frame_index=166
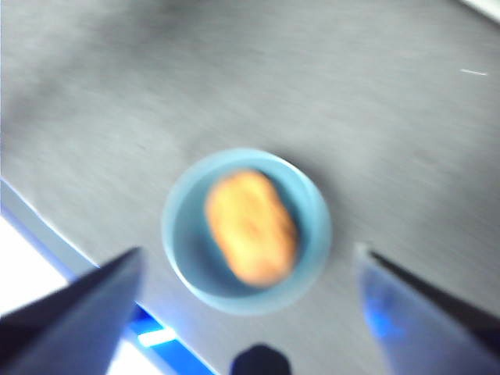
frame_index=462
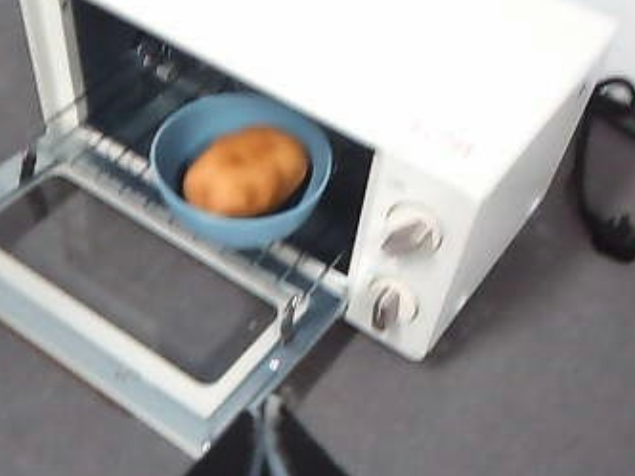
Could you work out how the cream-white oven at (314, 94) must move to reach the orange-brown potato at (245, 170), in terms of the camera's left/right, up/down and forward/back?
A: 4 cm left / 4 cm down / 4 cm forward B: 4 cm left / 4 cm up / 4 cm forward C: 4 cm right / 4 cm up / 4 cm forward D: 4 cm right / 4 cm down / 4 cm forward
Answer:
A
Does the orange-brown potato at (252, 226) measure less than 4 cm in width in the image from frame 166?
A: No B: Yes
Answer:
A
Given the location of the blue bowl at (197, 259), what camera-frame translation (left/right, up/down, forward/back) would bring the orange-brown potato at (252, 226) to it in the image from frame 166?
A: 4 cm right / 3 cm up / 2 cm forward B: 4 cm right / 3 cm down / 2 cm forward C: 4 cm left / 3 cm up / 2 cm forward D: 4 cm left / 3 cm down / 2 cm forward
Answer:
D
